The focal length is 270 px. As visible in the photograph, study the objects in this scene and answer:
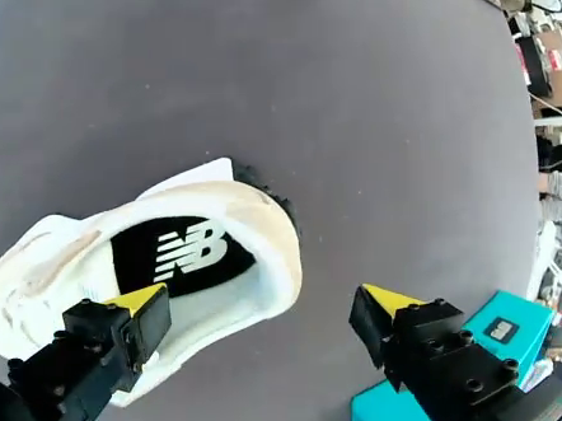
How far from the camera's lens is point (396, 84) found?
0.790 ft

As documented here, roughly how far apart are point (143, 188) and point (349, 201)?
0.574 ft

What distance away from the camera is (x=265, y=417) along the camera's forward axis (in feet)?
0.84

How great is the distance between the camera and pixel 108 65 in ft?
0.52

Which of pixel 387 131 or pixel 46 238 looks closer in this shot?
pixel 46 238

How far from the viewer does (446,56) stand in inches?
10.43

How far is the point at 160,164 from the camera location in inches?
7.32

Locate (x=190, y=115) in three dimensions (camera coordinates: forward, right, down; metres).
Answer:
(0.187, -0.069, -0.072)

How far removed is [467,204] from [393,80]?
0.644 ft

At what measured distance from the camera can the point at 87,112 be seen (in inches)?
6.27

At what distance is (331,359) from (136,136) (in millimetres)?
291

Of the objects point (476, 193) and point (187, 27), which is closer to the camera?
point (187, 27)

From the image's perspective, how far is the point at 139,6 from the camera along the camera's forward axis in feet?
0.51

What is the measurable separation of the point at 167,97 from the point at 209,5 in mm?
92

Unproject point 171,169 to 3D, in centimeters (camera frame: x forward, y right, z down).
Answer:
(18.9, -8.3, -3.0)

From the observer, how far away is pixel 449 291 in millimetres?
316

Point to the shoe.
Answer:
[228,211]

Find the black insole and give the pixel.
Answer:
[183, 255]

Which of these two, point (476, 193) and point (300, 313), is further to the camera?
point (476, 193)
